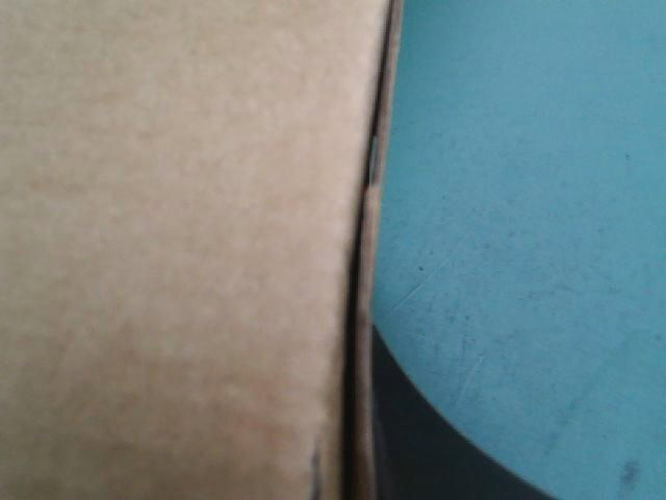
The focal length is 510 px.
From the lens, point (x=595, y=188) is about 0.26 m away.
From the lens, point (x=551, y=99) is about 0.28 m away.
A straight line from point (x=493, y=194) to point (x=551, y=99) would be 0.06 m long.
